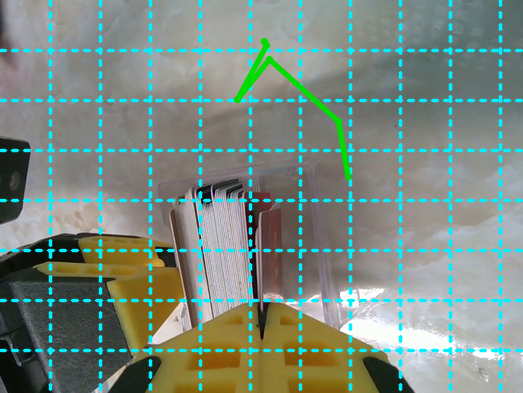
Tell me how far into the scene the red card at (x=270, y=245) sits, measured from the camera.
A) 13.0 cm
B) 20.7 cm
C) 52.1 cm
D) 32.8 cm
A) 13.0 cm

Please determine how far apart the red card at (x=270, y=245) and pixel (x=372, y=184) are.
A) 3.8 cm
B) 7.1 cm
B) 7.1 cm

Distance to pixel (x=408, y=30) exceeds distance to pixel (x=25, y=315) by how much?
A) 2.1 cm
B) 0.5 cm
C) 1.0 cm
A) 2.1 cm

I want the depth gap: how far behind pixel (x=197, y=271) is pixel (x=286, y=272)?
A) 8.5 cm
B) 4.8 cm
B) 4.8 cm

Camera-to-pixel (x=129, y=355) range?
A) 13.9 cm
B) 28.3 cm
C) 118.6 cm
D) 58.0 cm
A) 13.9 cm

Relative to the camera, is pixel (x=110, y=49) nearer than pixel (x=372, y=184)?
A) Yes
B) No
B) No

